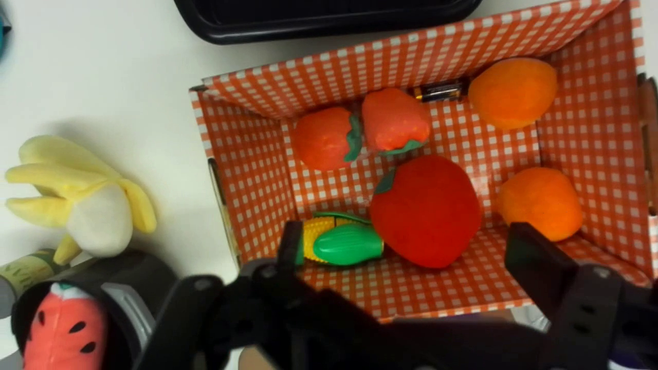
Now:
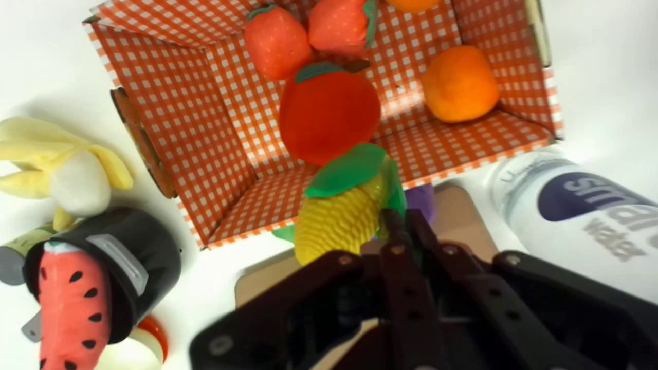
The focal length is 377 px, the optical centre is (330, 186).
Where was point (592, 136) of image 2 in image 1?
hidden
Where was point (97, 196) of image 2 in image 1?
[119, 237]
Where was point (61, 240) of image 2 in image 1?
[72, 283]
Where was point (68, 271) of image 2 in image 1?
[71, 320]
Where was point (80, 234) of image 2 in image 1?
[92, 279]
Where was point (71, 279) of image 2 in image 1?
[71, 330]
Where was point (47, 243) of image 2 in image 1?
[56, 285]
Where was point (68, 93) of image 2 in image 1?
[110, 121]
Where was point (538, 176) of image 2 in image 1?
hidden
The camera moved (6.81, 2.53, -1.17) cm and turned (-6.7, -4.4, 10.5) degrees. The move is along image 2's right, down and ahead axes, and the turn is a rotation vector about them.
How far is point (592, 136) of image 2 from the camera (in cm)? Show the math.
Same point in image 1: hidden, so can't triangulate
Estimated depth ≈ 32.3 cm
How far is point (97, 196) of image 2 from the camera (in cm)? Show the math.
Same point in image 1: (119, 237)
Lens distortion: small
With the camera's turn undone = (119, 237) rotated by (6.7, 4.4, -10.5) degrees = (166, 225)
Parallax in x = 166 - 97 = 69 px
Pixels from centre = 166 - 330 = -164 px
Depth = (focal length × move right - pixels from centre × move ahead) / parallax = (377 × 6.81 - (-164) × (-1.17)) / 69 = (2567.37 - 191.88) / 69 = 2375.49 / 69 = 34.4 cm
